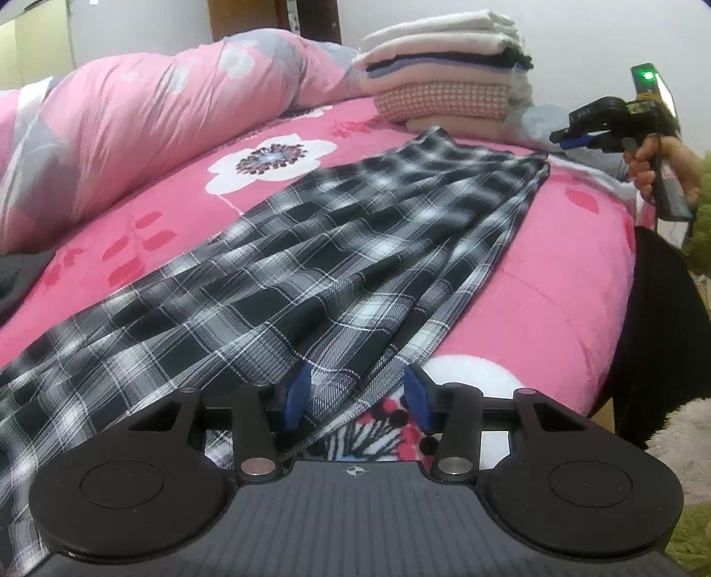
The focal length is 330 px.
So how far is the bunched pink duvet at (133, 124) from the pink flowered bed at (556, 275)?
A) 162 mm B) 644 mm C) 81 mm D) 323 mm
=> B
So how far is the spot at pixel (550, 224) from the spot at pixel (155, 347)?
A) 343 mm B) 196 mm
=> A
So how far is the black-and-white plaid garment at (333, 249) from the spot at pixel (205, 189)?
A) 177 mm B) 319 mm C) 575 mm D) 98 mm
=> B
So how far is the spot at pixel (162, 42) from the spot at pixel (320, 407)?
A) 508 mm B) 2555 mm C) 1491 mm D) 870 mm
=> B
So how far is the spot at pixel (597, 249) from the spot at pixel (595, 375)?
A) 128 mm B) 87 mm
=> A
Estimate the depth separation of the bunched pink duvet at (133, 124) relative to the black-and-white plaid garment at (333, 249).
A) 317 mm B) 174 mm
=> B
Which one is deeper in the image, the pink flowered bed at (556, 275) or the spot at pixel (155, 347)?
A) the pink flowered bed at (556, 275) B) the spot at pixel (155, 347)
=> A
